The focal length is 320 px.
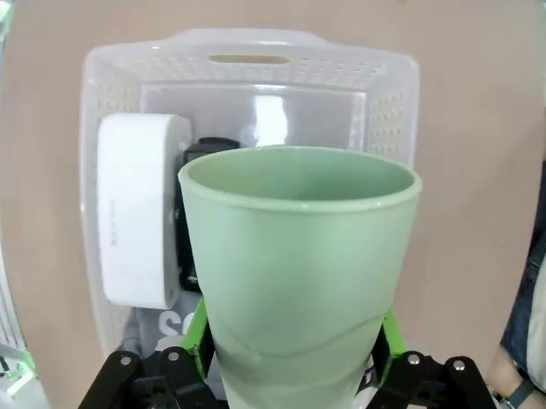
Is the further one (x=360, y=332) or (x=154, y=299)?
(x=154, y=299)

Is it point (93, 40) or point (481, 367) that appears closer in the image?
point (93, 40)

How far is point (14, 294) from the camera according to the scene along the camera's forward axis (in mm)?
280

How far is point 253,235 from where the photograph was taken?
7.4cm

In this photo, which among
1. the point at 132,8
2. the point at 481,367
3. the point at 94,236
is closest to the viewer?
the point at 94,236

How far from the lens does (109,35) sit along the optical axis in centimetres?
23.8

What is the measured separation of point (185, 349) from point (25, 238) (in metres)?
0.289

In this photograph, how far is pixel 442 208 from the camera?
0.870 ft

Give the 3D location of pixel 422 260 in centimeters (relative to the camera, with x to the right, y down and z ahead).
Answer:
(14.0, 5.1, 27.4)

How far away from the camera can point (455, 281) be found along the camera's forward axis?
0.913 feet

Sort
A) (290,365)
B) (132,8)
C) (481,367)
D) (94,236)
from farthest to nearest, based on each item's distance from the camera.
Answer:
(481,367), (132,8), (94,236), (290,365)

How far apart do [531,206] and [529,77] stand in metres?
0.141

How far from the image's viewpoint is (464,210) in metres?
0.266

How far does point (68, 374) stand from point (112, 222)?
268mm

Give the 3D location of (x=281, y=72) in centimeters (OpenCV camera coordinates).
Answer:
(0.6, -9.6, 21.9)

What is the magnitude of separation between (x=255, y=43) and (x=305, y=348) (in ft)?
0.536

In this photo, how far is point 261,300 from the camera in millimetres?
81

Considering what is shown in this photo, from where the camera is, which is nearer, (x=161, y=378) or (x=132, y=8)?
(x=161, y=378)

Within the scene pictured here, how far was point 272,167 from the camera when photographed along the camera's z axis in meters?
0.133

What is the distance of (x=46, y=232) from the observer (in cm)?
26.7

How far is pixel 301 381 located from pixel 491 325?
323 millimetres

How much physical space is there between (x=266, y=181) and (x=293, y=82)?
0.139m

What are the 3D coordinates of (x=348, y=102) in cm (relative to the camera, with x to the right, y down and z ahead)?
(6.2, -8.3, 24.8)
